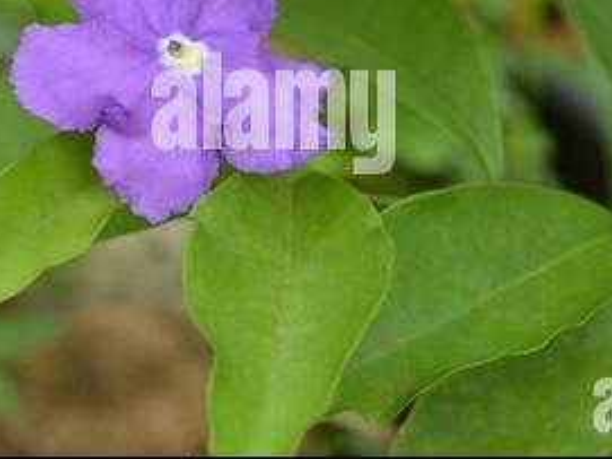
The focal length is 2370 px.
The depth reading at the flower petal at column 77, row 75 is 0.30 metres.
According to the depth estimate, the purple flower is 0.31 metres from the camera.
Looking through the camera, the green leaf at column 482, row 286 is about 0.30 metres away.
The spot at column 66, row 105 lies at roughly 0.30 metres from the camera.
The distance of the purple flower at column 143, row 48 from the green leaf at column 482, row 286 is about 0.05 metres.
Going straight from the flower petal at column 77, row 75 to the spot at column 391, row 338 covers 0.05 metres.
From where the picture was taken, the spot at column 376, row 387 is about 0.29 metres away.
